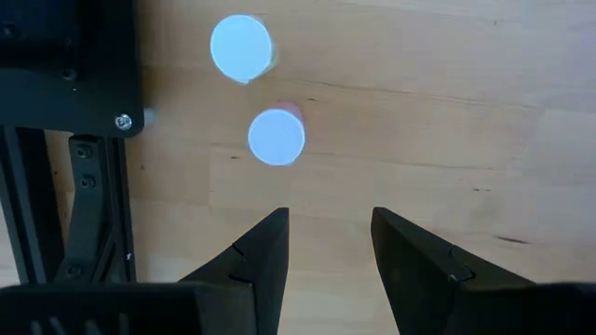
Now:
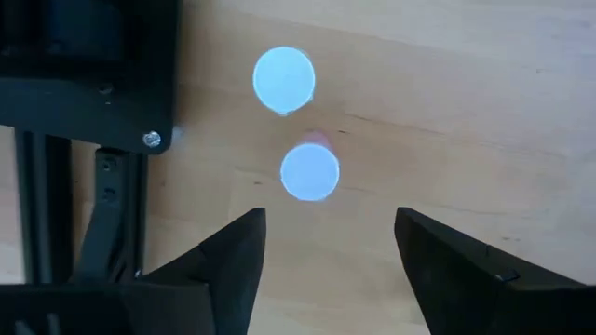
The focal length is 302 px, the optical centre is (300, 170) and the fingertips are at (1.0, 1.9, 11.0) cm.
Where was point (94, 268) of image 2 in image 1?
[85, 254]
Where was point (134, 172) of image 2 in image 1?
[111, 157]
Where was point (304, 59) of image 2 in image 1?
[259, 25]
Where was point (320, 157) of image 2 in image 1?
[284, 121]
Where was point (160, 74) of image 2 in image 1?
[122, 56]
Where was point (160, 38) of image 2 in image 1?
[116, 18]
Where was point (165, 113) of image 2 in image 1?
[132, 94]
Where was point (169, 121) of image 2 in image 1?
[138, 103]
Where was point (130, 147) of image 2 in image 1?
[103, 132]
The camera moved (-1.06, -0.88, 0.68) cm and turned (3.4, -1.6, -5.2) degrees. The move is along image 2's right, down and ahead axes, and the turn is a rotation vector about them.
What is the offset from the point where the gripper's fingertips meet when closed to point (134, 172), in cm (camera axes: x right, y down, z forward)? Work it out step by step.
In image 1: (111, 157)
Lens distortion: small
With the camera's turn undone = (111, 157) rotated by (-3.4, 1.6, 5.2) degrees = (124, 159)
Parallax in y = 159 - 172 = -13 px
Pixels from centre = 159 - 170 = -11 px
Depth = (focal length · move down - pixels from centre · move ahead) / parallax = (302 · (-0.88) - (-11) · 0.68) / (-13) = (-265.76 - (-7.48)) / (-13) = -258.28 / (-13) = 19.9 cm
Right of the camera = (x - centre x) · depth / focal length = (134 - 300) · 19.9 / 302 = -10.9 cm
Down from the camera = (y - centre y) · depth / focal length = (172 - 170) · 19.9 / 302 = 0.1 cm
From the fingertips = (right, down, depth) - fingertips = (-10.9, 0.1, 19.9) - (1.0, 1.9, 11.0) = (-11.9, -1.8, 8.9) cm
Is that point where the fingertips would close? no
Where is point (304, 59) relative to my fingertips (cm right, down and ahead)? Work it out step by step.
In image 1: (259, 25)
Lens distortion: small
With the camera's turn undone = (259, 25) rotated by (-3.4, 1.6, 5.2) degrees = (281, 44)
Parallax in x = 281 - 304 = -23 px
Pixels from centre = 281 - 300 = -19 px
Depth = (focal length · move right - pixels from centre · move ahead) / parallax = (302 · (-1.06) - (-19) · 0.68) / (-23) = (-320.12 - (-12.92)) / (-23) = -307.2 / (-23) = 13.4 cm
Right of the camera = (x - centre x) · depth / focal length = (304 - 300) · 13.4 / 302 = 0.2 cm
Down from the camera = (y - centre y) · depth / focal length = (59 - 170) · 13.4 / 302 = -4.9 cm
From the fingertips = (right, down, depth) - fingertips = (0.2, -4.9, 13.4) - (1.0, 1.9, 11.0) = (-0.8, -6.8, 2.4) cm
Is that point where the fingertips would close? no
